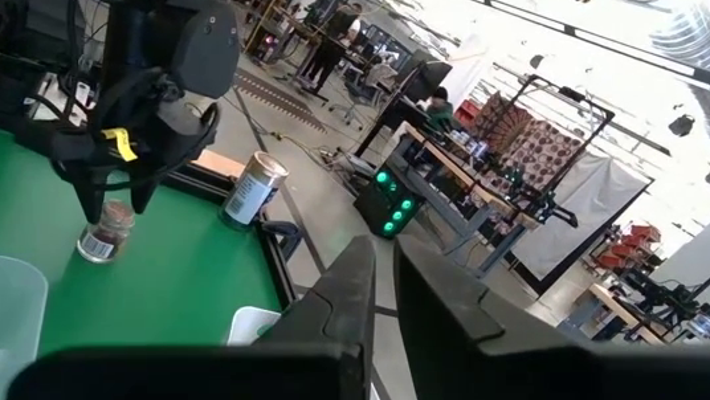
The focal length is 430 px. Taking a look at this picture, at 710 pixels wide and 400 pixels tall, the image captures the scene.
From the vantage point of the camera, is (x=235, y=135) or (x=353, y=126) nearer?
(x=235, y=135)

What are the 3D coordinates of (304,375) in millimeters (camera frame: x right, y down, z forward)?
(-5, 16, 38)

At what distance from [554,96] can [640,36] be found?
1.117 m

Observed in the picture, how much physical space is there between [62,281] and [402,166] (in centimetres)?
355.5

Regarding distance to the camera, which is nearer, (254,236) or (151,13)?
(151,13)

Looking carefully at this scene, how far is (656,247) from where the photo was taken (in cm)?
421.7

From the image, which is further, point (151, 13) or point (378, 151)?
point (378, 151)

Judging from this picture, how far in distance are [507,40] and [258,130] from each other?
296.3cm

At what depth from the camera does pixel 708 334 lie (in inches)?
107.98

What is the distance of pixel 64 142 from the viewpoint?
0.322 metres

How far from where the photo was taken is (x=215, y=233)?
605 millimetres

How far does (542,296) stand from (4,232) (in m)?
5.000

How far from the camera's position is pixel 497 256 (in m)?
3.680

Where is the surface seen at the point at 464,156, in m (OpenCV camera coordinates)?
(0.924, -0.370, 3.695)

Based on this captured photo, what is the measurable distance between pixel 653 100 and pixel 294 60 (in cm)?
399.4

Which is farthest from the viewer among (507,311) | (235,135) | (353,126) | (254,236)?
(353,126)

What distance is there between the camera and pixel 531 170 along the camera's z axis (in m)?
3.627

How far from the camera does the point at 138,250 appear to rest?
478 millimetres

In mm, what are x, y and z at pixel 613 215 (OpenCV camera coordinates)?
(2626, 150, 4482)

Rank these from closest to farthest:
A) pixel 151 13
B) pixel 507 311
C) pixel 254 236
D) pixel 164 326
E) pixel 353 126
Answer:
pixel 507 311 → pixel 151 13 → pixel 164 326 → pixel 254 236 → pixel 353 126

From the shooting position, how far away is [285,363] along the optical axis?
3.8 centimetres

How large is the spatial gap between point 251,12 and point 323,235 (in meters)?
3.462

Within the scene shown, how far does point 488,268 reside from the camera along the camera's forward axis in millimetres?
3713
